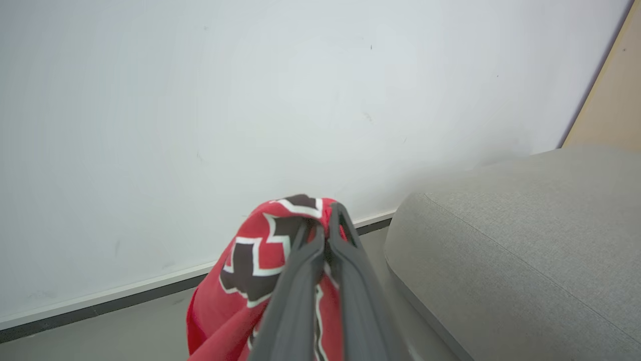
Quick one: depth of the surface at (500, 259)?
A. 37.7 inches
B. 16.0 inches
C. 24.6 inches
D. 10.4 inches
B
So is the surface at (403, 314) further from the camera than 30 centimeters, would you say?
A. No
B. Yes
B
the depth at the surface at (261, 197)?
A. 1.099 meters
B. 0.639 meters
B
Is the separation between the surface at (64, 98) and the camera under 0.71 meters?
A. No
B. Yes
B
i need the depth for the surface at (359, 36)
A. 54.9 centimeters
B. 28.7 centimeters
A
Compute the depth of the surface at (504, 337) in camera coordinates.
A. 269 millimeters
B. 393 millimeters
B
